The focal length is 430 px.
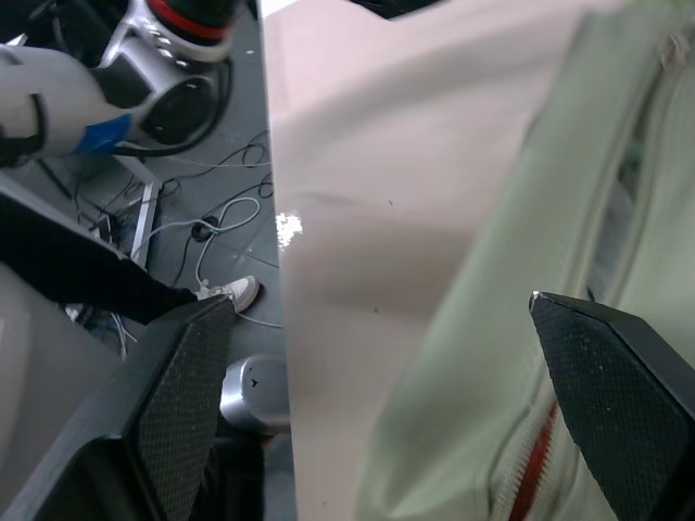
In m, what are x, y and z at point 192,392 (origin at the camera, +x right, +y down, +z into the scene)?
(-0.026, 0.023, 0.075)

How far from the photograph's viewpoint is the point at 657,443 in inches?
2.45

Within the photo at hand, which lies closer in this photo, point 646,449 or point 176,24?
point 646,449

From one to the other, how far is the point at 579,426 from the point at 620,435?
0.012m

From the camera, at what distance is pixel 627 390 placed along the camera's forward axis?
0.225 feet

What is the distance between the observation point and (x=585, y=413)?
0.262 feet

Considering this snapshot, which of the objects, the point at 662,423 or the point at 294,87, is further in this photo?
the point at 294,87

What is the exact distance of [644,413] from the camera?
6.5 cm

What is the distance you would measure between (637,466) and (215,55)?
0.320 m

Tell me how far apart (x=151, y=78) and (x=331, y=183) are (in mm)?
168

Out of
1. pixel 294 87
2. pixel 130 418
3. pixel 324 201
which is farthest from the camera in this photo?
pixel 294 87

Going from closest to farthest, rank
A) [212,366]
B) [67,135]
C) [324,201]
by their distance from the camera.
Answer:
[212,366] < [67,135] < [324,201]

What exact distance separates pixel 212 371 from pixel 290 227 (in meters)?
0.304

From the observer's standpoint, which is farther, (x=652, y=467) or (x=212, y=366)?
(x=212, y=366)

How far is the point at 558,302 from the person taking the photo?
0.299ft

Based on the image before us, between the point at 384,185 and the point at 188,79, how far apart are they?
0.560 feet

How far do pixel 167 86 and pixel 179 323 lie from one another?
0.266m

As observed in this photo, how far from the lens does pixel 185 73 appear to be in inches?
11.55

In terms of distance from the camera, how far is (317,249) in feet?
1.175

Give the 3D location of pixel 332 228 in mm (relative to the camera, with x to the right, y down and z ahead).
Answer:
(-8, -28, 363)

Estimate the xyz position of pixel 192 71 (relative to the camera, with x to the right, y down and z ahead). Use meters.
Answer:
(-0.104, -0.133, 0.295)

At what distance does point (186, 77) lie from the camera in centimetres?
29.5

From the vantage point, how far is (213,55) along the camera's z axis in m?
0.296
